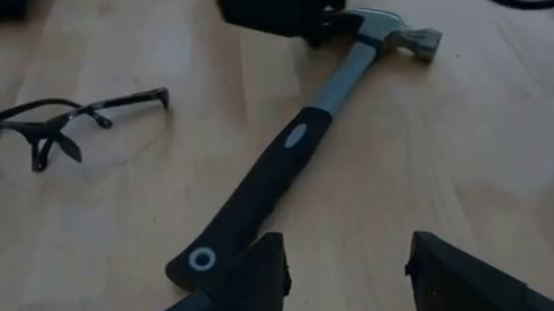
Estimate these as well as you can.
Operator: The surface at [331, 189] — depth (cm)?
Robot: The surface at [331, 189] sits about 27.6 centimetres away.
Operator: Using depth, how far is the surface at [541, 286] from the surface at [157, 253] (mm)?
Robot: I'd say 219 millimetres.
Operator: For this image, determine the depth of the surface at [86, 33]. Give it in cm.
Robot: Roughly 39.3 centimetres from the viewpoint.
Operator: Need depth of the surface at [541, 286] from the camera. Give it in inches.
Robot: Depth: 9.0 inches.
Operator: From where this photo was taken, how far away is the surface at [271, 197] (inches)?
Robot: Its depth is about 10.2 inches.
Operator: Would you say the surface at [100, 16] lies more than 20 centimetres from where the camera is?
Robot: yes
